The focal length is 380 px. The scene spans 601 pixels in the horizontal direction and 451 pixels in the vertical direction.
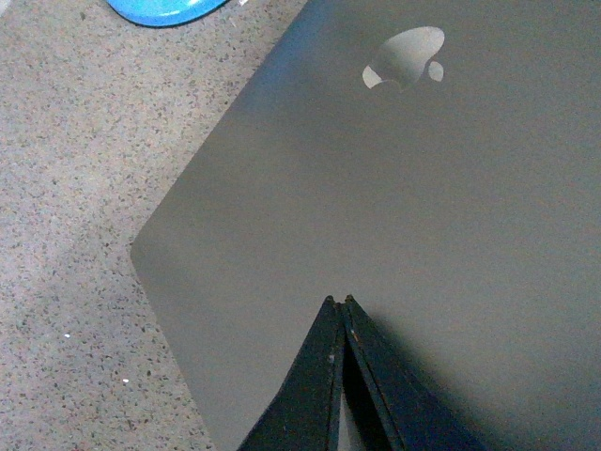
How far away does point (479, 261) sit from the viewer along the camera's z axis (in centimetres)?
8.9

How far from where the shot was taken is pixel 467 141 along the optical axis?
96mm

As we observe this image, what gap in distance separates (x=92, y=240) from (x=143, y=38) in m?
0.143

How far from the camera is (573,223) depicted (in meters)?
0.080

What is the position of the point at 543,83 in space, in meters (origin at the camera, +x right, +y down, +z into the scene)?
(0.058, -0.036, 0.089)

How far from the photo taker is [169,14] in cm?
24.4

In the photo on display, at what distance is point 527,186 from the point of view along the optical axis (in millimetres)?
86

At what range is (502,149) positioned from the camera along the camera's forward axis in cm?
9.1

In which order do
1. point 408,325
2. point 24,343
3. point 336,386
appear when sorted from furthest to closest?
1. point 24,343
2. point 408,325
3. point 336,386

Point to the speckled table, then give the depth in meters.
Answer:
(66, 188), 0.250 meters

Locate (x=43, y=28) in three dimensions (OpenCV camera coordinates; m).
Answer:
(-0.196, -0.155, 0.284)

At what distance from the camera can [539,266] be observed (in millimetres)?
82

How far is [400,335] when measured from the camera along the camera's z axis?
96 mm

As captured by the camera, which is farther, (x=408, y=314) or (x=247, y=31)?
(x=247, y=31)

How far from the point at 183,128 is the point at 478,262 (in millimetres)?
200

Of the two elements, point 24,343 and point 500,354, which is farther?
point 24,343

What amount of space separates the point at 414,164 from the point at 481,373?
5.5 cm

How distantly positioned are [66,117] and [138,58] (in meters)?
0.067
